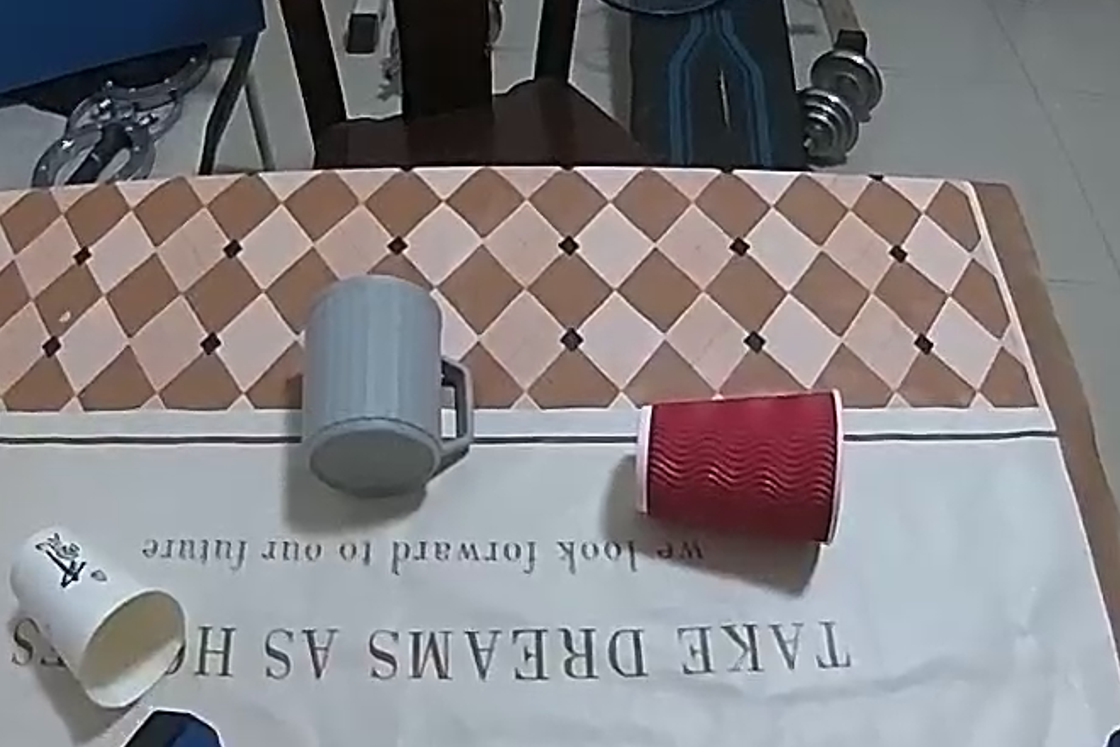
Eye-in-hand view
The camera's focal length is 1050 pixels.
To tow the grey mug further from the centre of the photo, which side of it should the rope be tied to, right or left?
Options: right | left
left
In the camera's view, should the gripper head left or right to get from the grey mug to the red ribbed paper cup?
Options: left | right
right
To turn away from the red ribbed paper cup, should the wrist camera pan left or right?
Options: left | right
left
